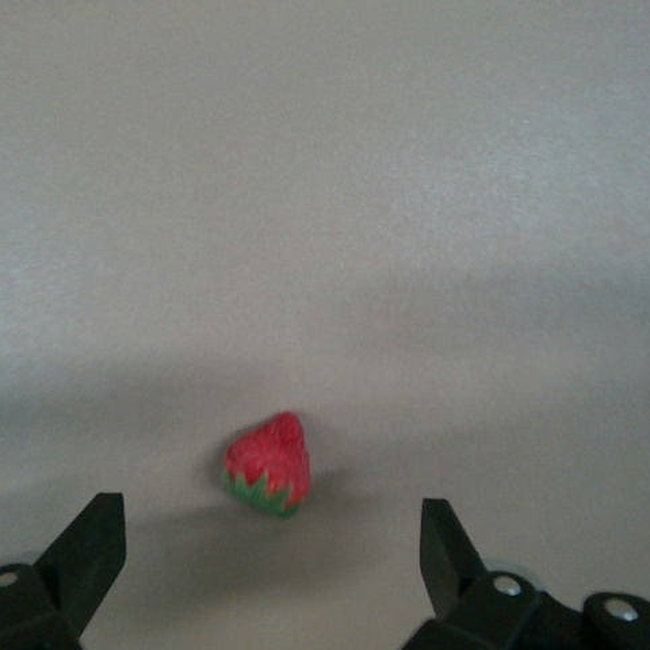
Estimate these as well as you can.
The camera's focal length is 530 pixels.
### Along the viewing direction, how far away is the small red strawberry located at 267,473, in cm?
The small red strawberry located at 267,473 sits about 17.9 cm away.

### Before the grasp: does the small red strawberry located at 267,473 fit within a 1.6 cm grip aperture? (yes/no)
No

